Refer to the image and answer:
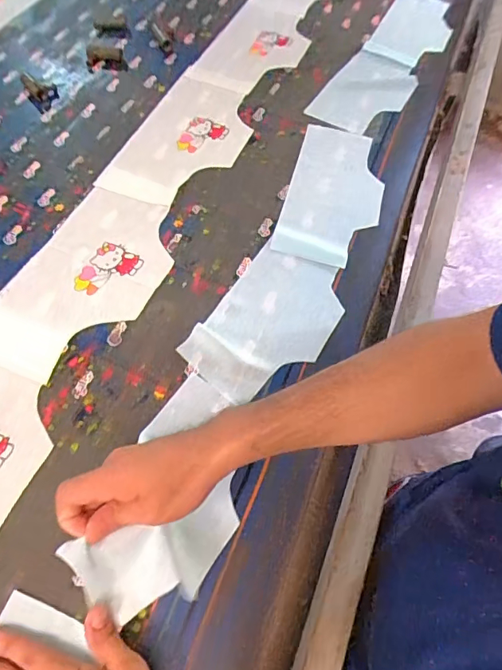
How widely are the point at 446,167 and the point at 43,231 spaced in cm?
62.0

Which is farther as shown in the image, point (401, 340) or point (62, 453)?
point (62, 453)

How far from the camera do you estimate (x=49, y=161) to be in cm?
72.8

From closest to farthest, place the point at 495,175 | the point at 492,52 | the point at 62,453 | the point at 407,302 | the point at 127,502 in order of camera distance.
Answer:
the point at 127,502 < the point at 62,453 < the point at 407,302 < the point at 492,52 < the point at 495,175

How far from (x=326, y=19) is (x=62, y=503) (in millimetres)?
1037

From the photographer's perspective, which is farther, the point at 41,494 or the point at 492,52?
the point at 492,52

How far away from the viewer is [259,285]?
0.60 metres

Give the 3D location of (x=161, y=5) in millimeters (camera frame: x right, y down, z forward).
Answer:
(-201, -740, 1030)

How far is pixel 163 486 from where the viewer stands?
1.218 feet

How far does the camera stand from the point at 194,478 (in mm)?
381

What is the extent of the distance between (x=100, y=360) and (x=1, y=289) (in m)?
0.17

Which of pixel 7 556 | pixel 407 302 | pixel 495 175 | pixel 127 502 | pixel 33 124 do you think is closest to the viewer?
pixel 127 502

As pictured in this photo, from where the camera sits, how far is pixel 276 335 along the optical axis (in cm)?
57.0

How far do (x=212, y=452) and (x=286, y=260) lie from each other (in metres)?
0.32

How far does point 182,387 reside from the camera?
20.70 inches

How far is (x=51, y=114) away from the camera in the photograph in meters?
0.79

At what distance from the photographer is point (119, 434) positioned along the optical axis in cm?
49.8

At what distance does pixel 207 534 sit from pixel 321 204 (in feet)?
1.55

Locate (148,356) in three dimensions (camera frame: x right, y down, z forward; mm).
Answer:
(-123, 26, 549)

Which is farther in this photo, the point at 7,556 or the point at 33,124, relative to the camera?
the point at 33,124

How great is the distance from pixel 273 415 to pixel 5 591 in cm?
29.5

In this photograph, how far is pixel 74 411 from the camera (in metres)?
0.51

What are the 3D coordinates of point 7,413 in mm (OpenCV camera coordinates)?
(-267, 86, 504)
